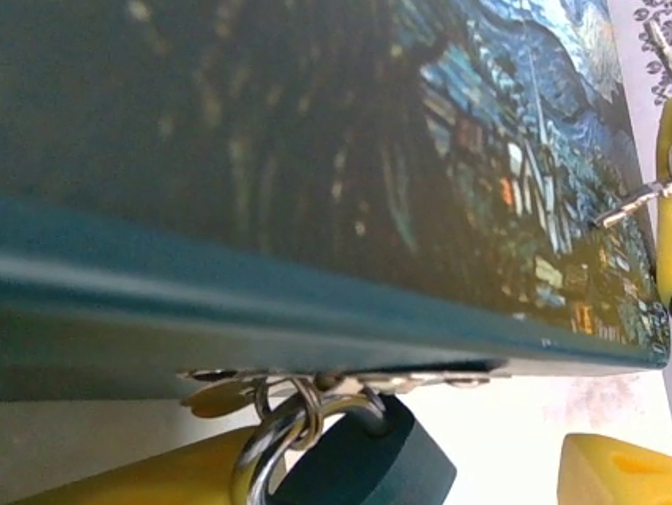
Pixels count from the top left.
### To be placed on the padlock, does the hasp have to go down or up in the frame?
down

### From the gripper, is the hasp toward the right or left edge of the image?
left

